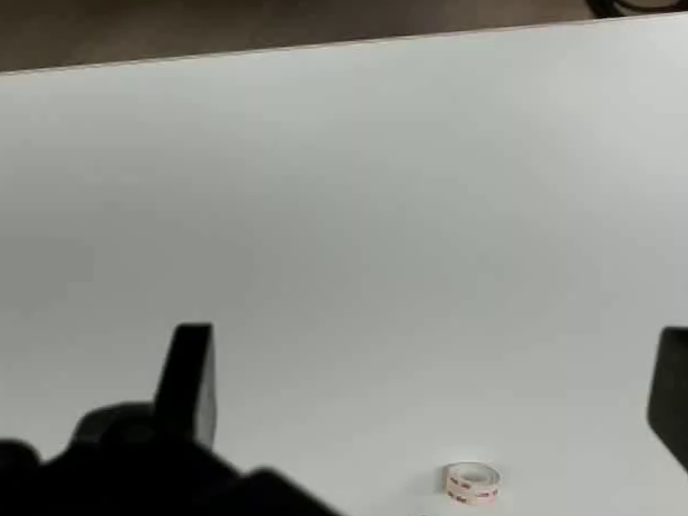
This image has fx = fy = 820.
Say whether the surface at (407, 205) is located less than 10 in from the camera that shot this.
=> no
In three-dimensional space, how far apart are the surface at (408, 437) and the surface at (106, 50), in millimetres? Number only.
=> 870
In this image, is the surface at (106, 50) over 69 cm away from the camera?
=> yes
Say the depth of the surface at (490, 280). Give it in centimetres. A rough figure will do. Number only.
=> 69
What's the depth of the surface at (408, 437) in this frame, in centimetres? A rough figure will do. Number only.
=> 70
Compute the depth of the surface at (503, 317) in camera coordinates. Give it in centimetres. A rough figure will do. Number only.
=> 70
